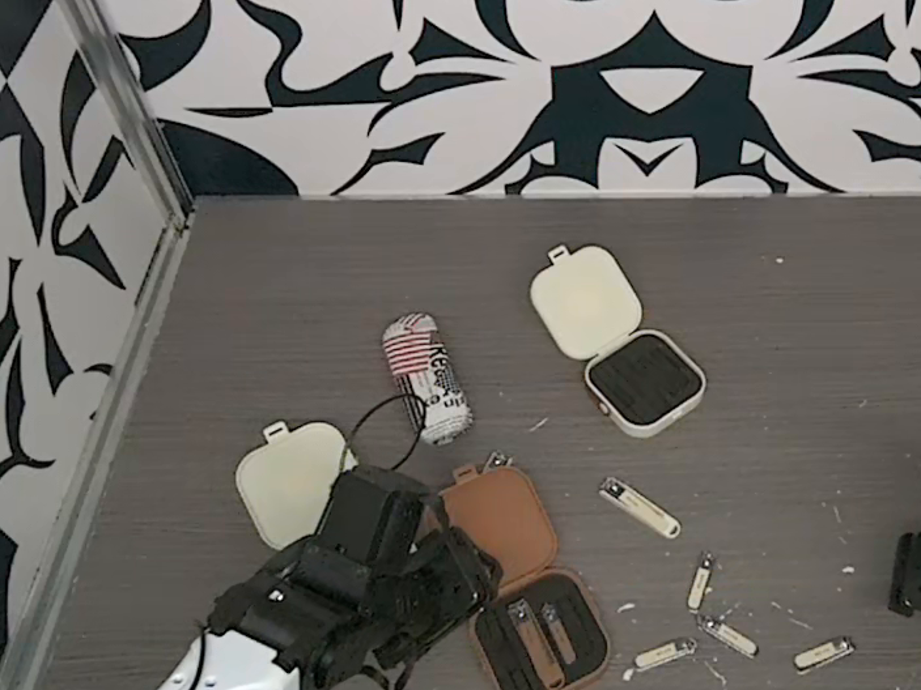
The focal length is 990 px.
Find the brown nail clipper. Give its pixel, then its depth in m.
(520, 612), 0.882 m
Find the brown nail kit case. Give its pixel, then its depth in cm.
(540, 643), 86.7 cm
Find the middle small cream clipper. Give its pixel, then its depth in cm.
(735, 638), 88.0 cm
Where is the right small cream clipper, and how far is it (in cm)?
(822, 654), 87.1 cm
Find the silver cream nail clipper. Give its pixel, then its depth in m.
(639, 506), 0.964 m
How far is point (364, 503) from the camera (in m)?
0.650
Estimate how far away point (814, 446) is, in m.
1.007
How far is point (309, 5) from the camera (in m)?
1.057
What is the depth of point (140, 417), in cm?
103.6
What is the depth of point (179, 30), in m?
1.083
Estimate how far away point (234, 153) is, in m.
1.207
